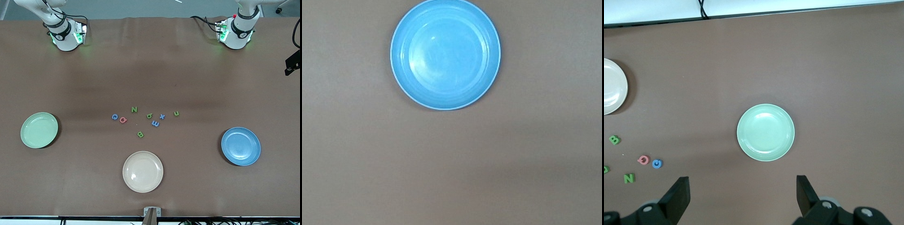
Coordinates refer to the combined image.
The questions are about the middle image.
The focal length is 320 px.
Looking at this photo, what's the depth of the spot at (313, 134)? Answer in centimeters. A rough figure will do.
60 centimeters
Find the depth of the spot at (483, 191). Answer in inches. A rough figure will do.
25 inches
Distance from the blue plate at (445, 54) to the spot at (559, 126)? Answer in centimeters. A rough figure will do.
26 centimeters
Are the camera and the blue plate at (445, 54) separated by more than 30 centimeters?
Yes
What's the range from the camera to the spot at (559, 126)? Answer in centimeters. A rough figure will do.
63 centimeters
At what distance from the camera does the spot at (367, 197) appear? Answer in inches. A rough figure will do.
24 inches
